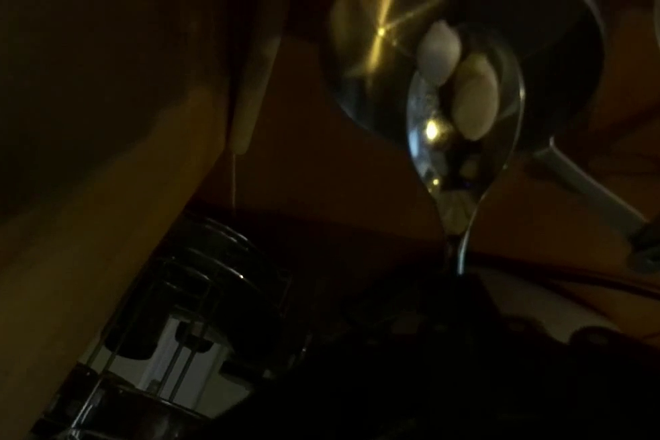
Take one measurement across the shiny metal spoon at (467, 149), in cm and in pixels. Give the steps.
Physical span: about 3.1 cm
Opposite edges: (408, 140), (510, 156)
Span in the image = sqrt((510 - 408)^2 + (156 - 140)^2) = 103 px
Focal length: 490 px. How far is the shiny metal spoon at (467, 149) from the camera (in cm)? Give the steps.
Depth = focal length * physical span / span in the image = 490 * 3.1 / 103 = 14.7 cm
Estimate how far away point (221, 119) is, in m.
0.262
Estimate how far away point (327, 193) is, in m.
0.317
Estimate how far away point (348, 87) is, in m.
0.170
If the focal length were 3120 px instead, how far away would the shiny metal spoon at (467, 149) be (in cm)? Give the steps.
Depth = focal length * physical span / span in the image = 3120 * 3.1 / 103 = 93.9 cm
